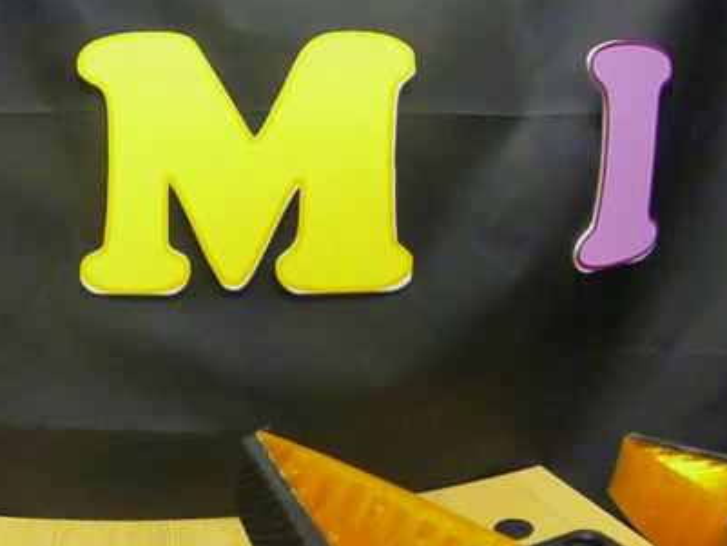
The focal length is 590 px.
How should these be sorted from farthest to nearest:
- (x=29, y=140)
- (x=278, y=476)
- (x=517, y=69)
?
(x=517, y=69), (x=29, y=140), (x=278, y=476)

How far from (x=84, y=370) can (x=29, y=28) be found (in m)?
0.401

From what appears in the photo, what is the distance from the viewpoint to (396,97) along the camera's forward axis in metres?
0.599

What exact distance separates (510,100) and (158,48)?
0.397 meters

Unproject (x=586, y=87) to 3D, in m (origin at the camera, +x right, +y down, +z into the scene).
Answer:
(0.289, -0.224, 0.639)

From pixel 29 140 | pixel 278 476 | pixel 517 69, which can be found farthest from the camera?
pixel 517 69

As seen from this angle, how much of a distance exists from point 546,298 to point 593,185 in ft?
0.497

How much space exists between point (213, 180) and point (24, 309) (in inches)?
9.31

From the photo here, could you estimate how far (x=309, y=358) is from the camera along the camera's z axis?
0.629 m

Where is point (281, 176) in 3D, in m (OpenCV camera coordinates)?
(-0.079, -0.107, 0.564)

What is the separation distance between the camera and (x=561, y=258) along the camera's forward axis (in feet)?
2.172

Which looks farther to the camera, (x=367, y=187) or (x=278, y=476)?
(x=367, y=187)

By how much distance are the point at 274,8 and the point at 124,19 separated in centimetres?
15.4

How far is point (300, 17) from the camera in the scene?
0.539 m

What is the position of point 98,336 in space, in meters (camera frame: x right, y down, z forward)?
(-0.255, 0.077, 0.527)

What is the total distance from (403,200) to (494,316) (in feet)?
0.607

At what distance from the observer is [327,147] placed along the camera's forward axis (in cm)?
57.7

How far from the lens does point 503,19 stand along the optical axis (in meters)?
0.625

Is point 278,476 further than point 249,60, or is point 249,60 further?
point 249,60

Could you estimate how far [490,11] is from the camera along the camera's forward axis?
0.621 metres

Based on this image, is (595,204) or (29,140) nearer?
(29,140)

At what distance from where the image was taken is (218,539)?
576 millimetres

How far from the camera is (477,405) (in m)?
0.688
